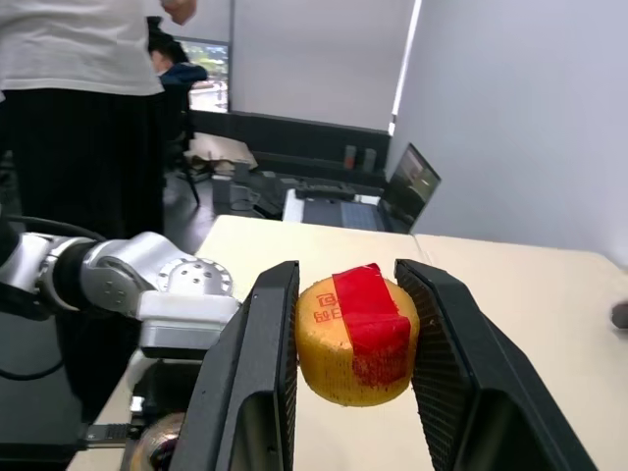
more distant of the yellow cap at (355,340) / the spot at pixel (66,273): the spot at pixel (66,273)
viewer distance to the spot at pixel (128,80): 0.81 meters
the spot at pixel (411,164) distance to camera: 1.00 meters
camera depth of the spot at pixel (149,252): 0.30 meters
